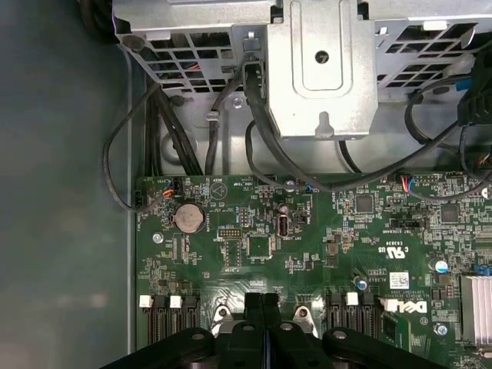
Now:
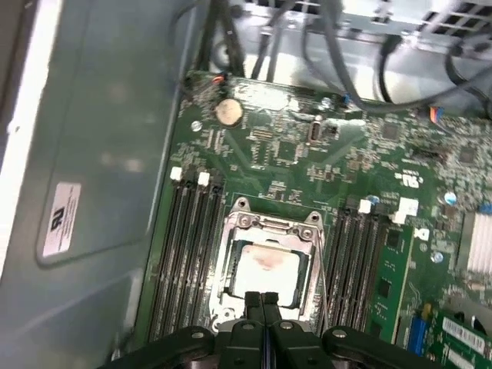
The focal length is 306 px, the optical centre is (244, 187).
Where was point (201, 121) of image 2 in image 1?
[162, 232]
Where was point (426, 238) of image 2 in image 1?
[424, 311]
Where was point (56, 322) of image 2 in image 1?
out of view
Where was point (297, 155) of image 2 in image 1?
[270, 249]
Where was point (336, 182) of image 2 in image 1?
[317, 270]
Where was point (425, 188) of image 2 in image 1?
[413, 257]
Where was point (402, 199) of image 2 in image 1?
[391, 274]
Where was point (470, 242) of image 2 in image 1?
[472, 308]
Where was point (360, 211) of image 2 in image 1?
[348, 304]
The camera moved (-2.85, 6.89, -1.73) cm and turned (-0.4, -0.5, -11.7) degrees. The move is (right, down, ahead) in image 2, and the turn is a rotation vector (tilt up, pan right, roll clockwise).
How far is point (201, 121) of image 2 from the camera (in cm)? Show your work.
In image 1: (162, 232)
Lens distortion: small
Without the rotation = (162, 232) rotated by (0.4, 0.5, 11.7) degrees = (158, 213)
Disparity in y = 213 − 121 = 92 px
Pixels from centre = 213 − 187 = 26 px
Depth = (focal length × move down − pixels from centre × move ahead) / disparity = (306 × 6.89 − 26 × (-1.73)) / 92 = (2108.34 − (-44.98)) / 92 = 2153.32 / 92 = 23.4 cm
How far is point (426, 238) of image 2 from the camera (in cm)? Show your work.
In image 1: (424, 311)
Lens distortion: small
Without the rotation = (424, 311) rotated by (0.4, 0.5, 11.7) degrees = (398, 343)
Disparity in y = 343 − 238 = 105 px
Pixels from centre = 343 − 187 = 156 px
Depth = (focal length × move down − pixels from centre × move ahead) / disparity = (306 × 6.89 − 156 × (-1.73)) / 105 = (2108.34 − (-269.88)) / 105 = 2378.22 / 105 = 22.6 cm
